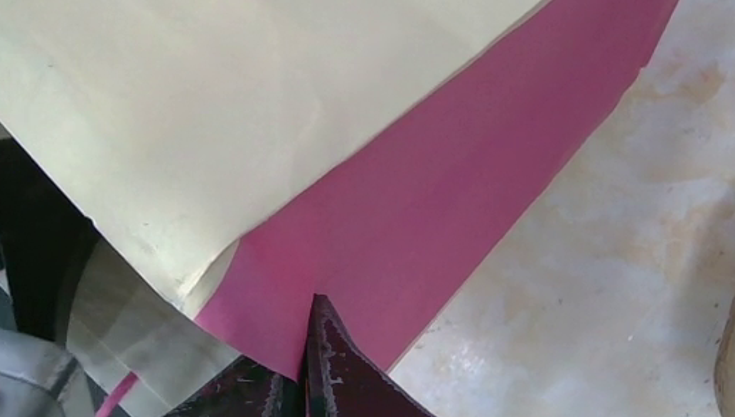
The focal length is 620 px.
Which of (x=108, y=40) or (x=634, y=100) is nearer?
(x=108, y=40)

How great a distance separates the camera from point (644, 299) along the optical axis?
29.9 centimetres

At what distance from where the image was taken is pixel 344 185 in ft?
0.397

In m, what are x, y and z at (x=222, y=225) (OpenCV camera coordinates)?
(-0.024, 0.003, 0.100)

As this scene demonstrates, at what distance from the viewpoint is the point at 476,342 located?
329 millimetres

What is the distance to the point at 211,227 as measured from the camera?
0.100 metres

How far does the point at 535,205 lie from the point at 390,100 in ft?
0.701

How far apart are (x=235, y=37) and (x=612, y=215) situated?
9.34 inches

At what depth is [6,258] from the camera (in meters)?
0.194

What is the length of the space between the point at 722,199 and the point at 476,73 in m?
0.200

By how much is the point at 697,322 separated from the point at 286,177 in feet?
0.824

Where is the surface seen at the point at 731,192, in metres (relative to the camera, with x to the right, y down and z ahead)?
(0.164, -0.007, 0.289)

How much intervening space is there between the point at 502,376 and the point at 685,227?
0.373 ft

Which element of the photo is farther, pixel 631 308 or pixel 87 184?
pixel 631 308

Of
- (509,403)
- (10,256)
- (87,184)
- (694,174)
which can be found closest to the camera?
(87,184)

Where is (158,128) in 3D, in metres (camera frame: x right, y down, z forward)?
(-0.038, -0.014, 0.108)

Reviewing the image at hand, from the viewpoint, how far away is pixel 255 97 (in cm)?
11.8

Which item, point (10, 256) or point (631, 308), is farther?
point (631, 308)

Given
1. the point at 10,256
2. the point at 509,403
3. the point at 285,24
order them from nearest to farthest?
the point at 285,24
the point at 10,256
the point at 509,403

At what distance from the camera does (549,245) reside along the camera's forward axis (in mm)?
319

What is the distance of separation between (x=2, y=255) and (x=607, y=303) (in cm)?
26.4

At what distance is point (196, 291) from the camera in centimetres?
9.5

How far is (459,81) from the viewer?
14.1 centimetres
